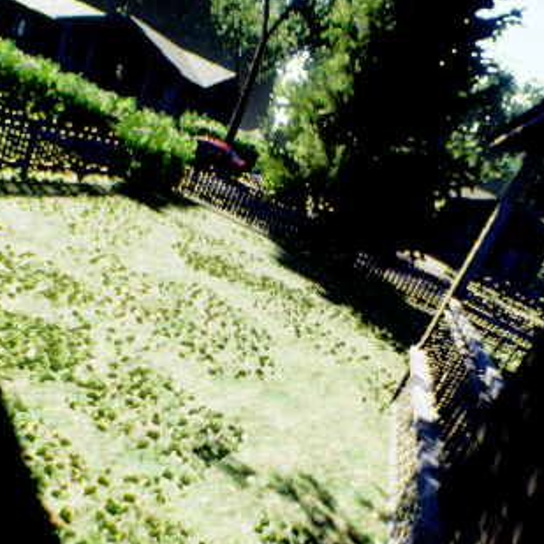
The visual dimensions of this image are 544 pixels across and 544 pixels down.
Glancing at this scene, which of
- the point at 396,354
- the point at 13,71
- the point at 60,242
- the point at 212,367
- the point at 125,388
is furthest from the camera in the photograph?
the point at 13,71

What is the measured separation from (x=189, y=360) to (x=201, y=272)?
15.8ft

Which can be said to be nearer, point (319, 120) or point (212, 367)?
point (212, 367)

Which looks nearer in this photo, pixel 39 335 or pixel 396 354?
pixel 39 335

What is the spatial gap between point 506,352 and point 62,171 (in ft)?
49.7

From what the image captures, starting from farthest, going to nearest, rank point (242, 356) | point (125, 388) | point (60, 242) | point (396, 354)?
point (396, 354), point (60, 242), point (242, 356), point (125, 388)

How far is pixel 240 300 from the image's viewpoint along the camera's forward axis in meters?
11.6

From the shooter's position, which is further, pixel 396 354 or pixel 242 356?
pixel 396 354

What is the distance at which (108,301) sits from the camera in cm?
851

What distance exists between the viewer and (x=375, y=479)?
6685 mm

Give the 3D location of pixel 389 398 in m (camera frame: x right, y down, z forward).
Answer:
(2.03, 2.22, 9.52)

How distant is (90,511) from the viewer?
166 inches

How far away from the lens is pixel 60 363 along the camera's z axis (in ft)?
20.0

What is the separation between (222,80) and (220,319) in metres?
45.8

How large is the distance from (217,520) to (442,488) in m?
1.97

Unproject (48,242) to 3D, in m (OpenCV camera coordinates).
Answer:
(-3.91, -0.46, 9.98)

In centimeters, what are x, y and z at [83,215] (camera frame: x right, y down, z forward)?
(-410, -114, 1251)

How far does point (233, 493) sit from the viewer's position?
5.21m

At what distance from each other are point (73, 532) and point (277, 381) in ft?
15.5

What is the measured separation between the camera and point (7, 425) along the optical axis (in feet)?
15.6

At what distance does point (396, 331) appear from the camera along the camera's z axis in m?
15.1

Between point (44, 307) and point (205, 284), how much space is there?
4.50 meters

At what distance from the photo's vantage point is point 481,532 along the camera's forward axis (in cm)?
339
